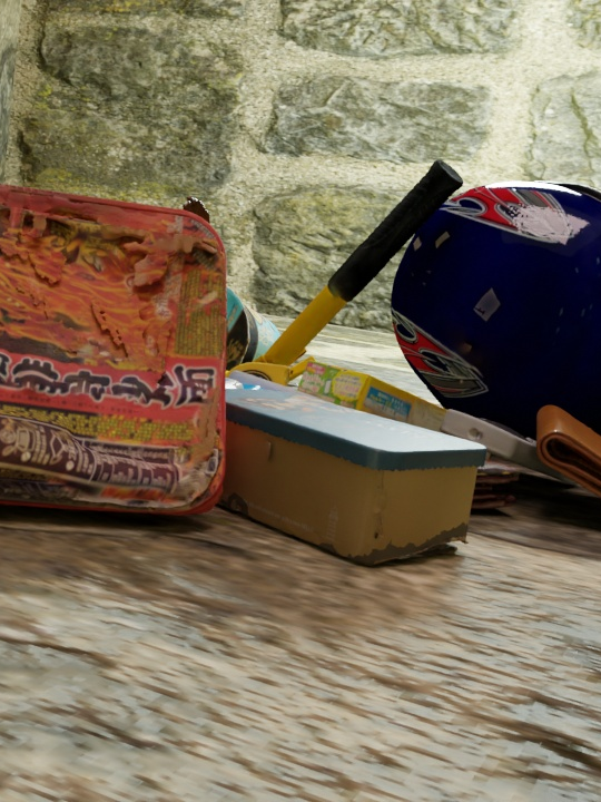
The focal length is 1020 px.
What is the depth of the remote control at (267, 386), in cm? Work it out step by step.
Edge pixels: (227, 400), (333, 402)
Real size across the view ≈ 8.0 cm
Size in the image = √((333 − 227)² + (402 − 400)²) = 106 px
Depth = focal length × real size / size in the image = 1020 × 8.0 / 106 = 77.0 cm
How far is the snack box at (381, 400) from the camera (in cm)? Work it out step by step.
Edge pixels: (303, 369), (444, 420)
Real size across the view ≈ 11.8 cm
Size in the image = √((444 − 303)² + (420 − 369)²) = 150 px
Depth = focal length × real size / size in the image = 1020 × 11.8 / 150 = 80.2 cm
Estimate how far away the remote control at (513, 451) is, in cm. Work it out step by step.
Edge pixels: (441, 427), (569, 480)
Real size across the view ≈ 10.0 cm
Size in the image = √((569 − 441)² + (480 − 427)²) = 139 px
Depth = focal length × real size / size in the image = 1020 × 10.0 / 139 = 73.4 cm
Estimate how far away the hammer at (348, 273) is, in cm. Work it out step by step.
Edge pixels: (457, 174), (261, 376)
Real size across the view ≈ 26.2 cm
Size in the image = √((457 − 261)² + (376 − 174)²) = 281 px
Depth = focal length × real size / size in the image = 1020 × 26.2 / 281 = 95.1 cm
